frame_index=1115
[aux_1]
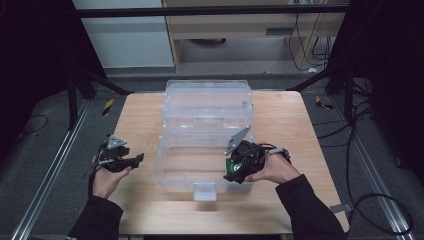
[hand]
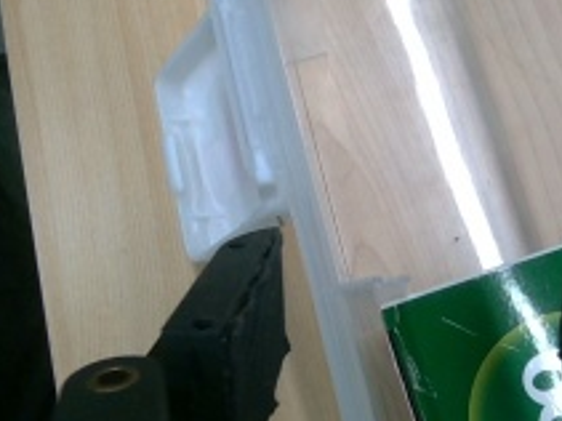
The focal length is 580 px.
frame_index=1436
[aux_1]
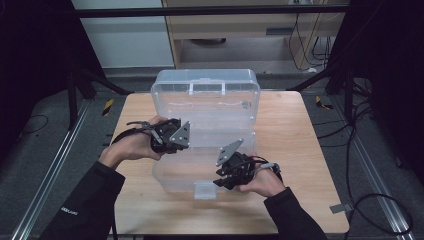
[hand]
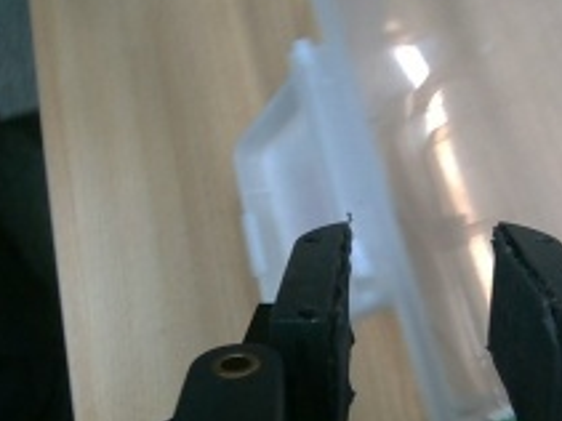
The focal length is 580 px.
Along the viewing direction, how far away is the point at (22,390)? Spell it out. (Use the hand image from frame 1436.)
Twenty-seven centimetres.
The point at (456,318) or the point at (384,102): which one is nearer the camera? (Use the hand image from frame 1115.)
The point at (456,318).
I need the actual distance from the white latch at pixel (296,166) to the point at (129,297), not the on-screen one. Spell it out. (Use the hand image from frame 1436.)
Ten centimetres.
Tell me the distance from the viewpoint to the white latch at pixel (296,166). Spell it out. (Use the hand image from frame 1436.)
Sixteen centimetres.
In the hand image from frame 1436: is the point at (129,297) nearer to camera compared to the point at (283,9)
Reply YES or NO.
YES.
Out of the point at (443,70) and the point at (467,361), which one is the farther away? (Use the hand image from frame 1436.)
The point at (443,70).
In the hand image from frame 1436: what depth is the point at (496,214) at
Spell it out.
Twenty-two centimetres.
